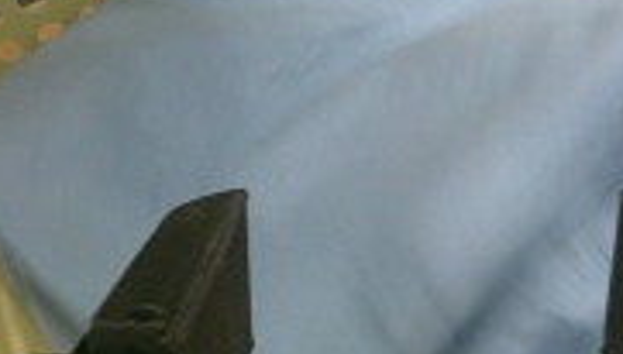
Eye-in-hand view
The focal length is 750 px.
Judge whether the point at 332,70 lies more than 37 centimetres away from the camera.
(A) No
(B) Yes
(A) No

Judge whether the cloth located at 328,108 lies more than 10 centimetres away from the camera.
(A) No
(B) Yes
(B) Yes

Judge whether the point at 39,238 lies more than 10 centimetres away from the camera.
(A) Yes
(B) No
(A) Yes

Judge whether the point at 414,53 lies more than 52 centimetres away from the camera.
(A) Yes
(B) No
(B) No

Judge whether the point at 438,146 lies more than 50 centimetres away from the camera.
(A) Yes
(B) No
(B) No

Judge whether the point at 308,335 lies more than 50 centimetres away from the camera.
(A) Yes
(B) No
(B) No

